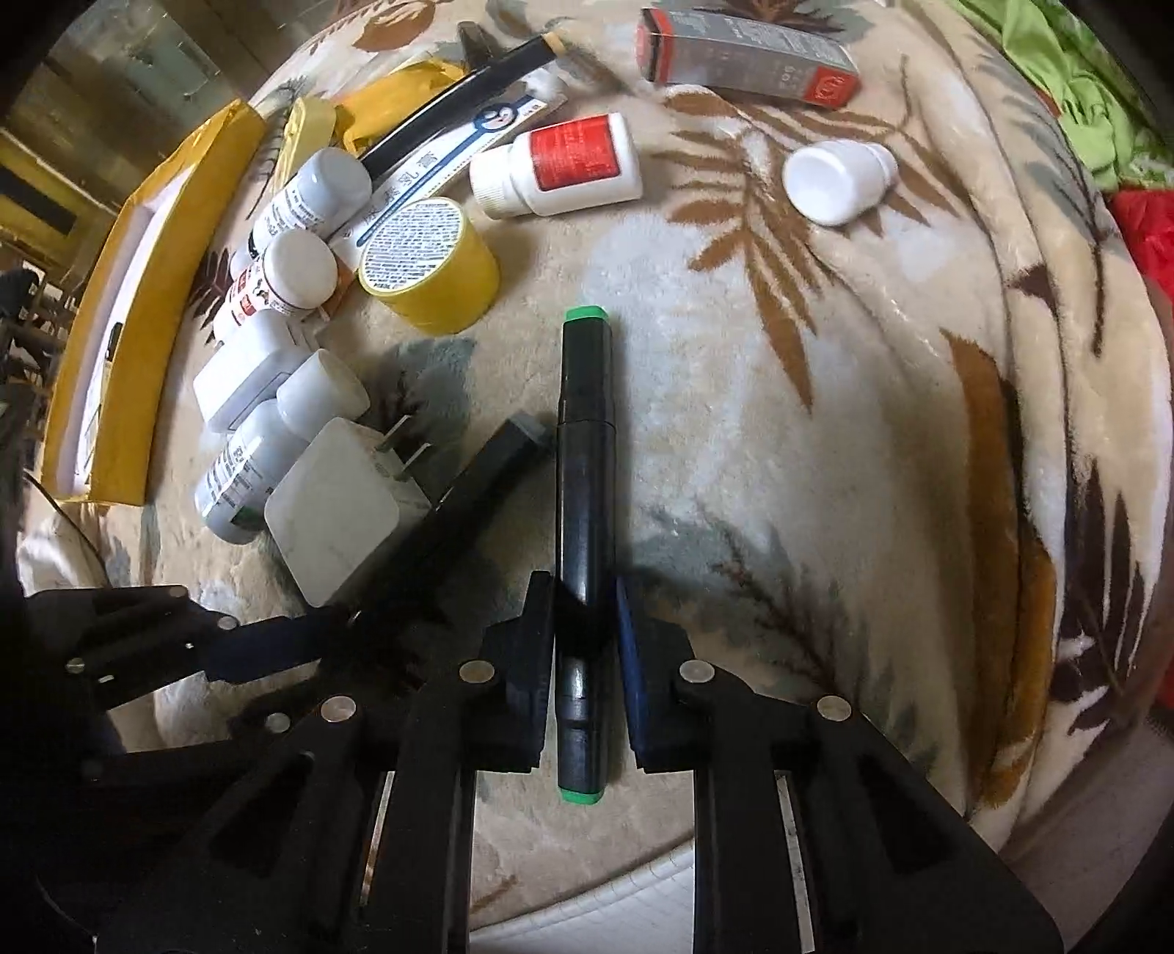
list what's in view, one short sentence Markers, white pill-type bottles, a yellow tub, a white plug adapter, a grey and red box and a yellow open box are on a leaf-patterned blanket.
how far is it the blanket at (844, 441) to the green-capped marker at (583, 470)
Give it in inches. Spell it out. Three inches
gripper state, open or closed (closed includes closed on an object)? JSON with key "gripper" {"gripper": "closed"}
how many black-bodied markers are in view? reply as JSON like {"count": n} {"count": 3}
